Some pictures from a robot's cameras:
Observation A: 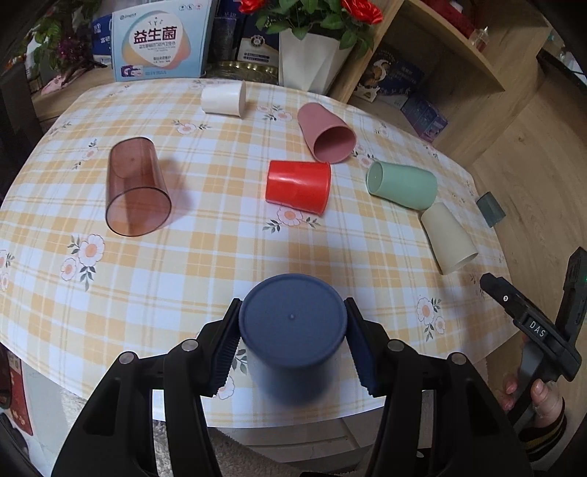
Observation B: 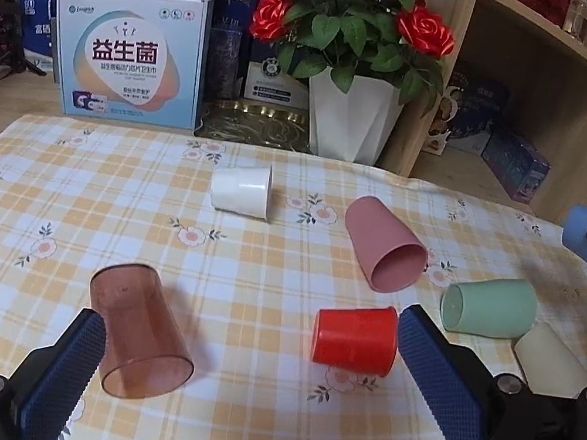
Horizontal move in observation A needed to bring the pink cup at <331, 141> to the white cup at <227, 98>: left.
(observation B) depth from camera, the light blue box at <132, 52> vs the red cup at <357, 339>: farther
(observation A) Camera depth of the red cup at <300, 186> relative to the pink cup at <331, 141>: closer.
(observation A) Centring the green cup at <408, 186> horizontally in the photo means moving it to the left.
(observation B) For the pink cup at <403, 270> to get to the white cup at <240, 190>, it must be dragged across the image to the left.
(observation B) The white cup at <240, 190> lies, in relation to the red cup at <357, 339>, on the left side of it in the image.
